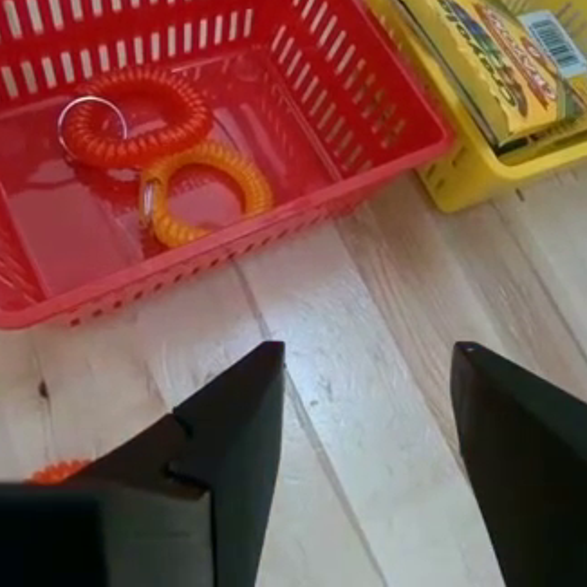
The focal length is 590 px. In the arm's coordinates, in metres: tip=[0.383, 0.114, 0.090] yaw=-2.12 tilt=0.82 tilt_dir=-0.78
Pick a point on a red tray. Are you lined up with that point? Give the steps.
Red tray: at (53, 244)
Where the gripper would land, going straight down: (272, 441)
Gap right in the picture ≈ -0.081 m
Gap up in the picture ≈ 0.063 m
Picture right, in the arm's axes = (cos(yaw), sin(yaw)) = (cos(-2.12), sin(-2.12)) = (-0.522, -0.853)
Picture up, in the arm's axes = (-sin(yaw), cos(yaw)) = (0.853, -0.522)
Move = gap right × picture right + gap up × picture up = -0.081 × (-0.522, -0.853) + 0.063 × (0.853, -0.522) = (0.096, 0.036) m
New position = tip + move = (0.383, 0.114) + (0.096, 0.036) = (0.479, 0.150) m
Distance to move = √(0.096² + 0.036²) = 0.103 m
Lined up (within 0.02 m)? 0.103 ≥ 0.02, so no
